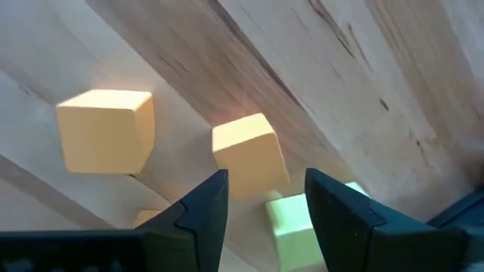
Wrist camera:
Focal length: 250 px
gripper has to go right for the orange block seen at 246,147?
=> No
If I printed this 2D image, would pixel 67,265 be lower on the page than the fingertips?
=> Yes
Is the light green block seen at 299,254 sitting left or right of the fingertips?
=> Right
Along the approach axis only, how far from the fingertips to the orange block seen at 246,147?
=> 0.7cm
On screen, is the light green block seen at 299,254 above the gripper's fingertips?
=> No
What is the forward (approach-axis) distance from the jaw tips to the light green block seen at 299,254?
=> 0.9cm
